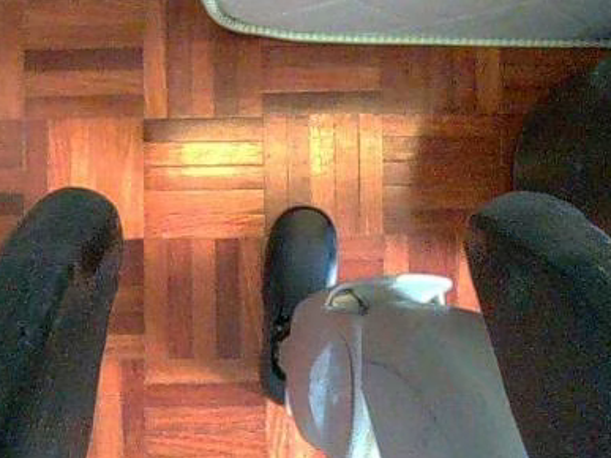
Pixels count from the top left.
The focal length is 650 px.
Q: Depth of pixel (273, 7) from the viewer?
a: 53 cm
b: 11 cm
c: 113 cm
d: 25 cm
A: a
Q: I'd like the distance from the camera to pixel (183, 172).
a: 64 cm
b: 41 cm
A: a
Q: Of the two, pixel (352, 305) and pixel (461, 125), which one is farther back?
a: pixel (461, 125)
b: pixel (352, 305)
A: a
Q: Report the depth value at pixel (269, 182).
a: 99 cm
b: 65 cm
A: b
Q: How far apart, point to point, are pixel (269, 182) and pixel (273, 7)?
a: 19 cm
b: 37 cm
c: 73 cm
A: a
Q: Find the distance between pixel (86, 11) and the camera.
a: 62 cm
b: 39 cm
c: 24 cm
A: a
